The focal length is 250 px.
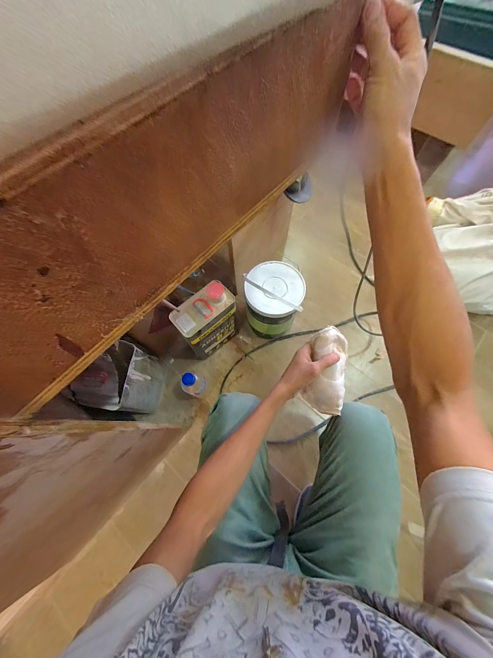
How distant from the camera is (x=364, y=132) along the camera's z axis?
25.9 cm

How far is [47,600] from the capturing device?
2.101 ft

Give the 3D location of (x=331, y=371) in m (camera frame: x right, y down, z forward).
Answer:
(0.168, 0.084, 0.484)

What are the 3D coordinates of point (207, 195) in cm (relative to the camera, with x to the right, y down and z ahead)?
(-3.6, -12.2, 22.4)

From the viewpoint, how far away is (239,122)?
0.201 metres

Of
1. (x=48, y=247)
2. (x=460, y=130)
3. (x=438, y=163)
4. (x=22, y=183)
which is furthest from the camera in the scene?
(x=438, y=163)

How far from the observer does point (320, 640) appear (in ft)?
0.615

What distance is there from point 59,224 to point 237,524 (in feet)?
1.627

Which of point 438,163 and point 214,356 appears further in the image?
point 438,163

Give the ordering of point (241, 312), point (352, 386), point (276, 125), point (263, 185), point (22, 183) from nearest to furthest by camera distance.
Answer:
point (22, 183) < point (276, 125) < point (263, 185) < point (352, 386) < point (241, 312)

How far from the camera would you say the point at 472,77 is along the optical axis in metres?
1.005

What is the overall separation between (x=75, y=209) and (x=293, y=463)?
78.4 cm

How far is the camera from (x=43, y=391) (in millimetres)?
217

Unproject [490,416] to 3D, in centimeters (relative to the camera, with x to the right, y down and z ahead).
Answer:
(73.8, 26.5, 74.1)

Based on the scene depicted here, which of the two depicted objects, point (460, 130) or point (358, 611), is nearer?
point (358, 611)

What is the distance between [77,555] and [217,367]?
621 millimetres

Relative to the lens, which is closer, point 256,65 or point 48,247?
point 48,247

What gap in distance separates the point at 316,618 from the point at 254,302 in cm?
57.5

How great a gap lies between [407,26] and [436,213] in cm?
79.4

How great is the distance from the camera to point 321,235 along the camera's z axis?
3.642 ft

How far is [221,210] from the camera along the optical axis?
0.825 ft

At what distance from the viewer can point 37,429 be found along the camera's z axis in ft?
0.734

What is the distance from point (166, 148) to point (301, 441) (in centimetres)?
77.5
